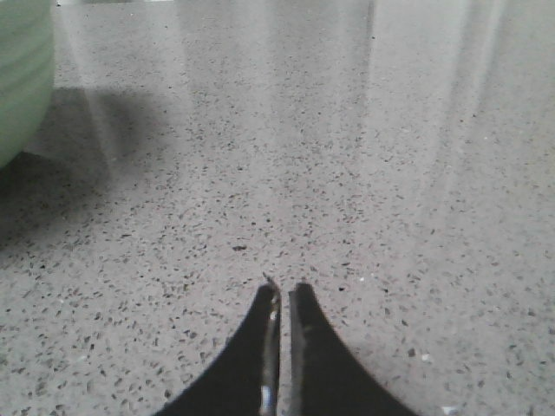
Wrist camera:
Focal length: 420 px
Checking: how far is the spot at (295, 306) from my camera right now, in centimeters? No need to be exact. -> 10cm
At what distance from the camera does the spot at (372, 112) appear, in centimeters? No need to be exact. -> 29cm
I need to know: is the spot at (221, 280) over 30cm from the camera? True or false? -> false
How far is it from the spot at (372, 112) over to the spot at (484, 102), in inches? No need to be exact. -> 3in
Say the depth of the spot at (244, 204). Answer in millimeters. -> 214mm
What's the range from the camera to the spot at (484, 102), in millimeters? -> 301mm
